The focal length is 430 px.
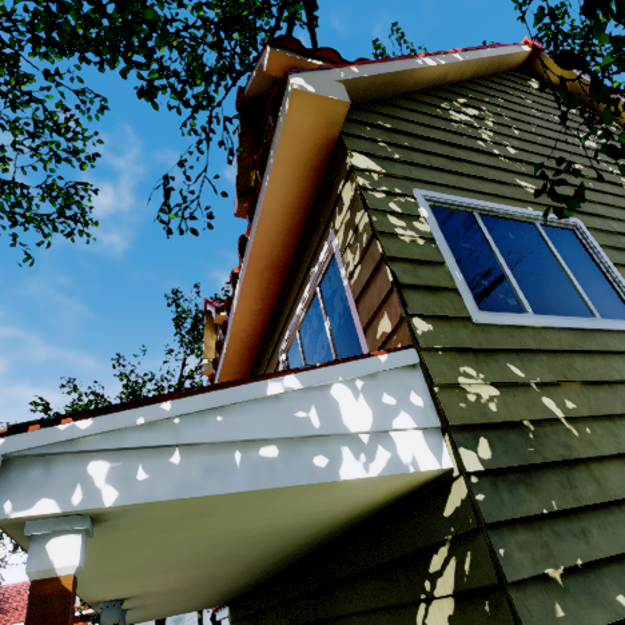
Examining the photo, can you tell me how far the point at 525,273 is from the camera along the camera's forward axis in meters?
3.50

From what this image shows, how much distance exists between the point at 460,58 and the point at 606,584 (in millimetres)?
5551

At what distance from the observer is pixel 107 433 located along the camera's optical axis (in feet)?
5.66

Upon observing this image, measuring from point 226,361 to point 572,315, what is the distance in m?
4.60

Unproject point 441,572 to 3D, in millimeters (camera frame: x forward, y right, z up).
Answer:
(2178, 695, -1402)

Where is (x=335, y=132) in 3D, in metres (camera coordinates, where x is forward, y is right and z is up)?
(3.80, 0.21, 1.53)

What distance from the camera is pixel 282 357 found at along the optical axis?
5.18 metres

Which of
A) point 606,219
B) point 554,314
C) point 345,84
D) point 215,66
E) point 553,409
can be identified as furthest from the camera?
point 215,66

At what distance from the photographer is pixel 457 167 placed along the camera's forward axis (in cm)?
415

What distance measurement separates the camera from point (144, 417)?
1.79 m

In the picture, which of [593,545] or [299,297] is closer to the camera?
[593,545]

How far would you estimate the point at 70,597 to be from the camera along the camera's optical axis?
1.46 metres

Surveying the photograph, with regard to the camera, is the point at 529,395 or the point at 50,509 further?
the point at 529,395

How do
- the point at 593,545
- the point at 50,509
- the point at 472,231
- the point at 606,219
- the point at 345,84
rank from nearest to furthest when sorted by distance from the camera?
1. the point at 50,509
2. the point at 593,545
3. the point at 472,231
4. the point at 345,84
5. the point at 606,219

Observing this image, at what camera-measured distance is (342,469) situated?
6.36 ft

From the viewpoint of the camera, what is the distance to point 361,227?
3.33 metres

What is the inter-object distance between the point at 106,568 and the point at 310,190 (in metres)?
3.44

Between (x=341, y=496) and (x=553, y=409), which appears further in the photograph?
(x=553, y=409)

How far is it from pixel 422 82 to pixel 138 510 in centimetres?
506

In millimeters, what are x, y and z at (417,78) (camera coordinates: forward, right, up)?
(4786, 1144, 2516)

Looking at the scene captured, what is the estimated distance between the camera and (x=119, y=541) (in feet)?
6.75

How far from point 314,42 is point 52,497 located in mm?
8054

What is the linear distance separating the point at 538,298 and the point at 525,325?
1.67 feet
